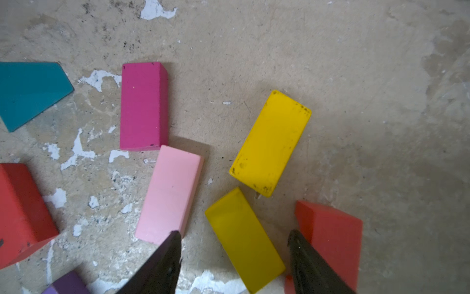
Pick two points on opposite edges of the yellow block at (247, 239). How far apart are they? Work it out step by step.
Actual span ≈ 2.9 cm
Opposite edges: (226, 252), (264, 229)
Span in pixels = sqrt((264 - 226)^2 + (252 - 229)^2) = 44 px
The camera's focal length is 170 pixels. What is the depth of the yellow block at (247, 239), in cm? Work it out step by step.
Depth = focal length * actual span / span in pixels = 170 * 2.9 / 44 = 11.2 cm
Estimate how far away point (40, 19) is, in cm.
14.3
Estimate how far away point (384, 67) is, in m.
0.138
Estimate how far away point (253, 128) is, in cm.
10.4
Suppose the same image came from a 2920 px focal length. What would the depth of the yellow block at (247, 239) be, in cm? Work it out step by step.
Depth = focal length * actual span / span in pixels = 2920 * 2.9 / 44 = 192.5 cm
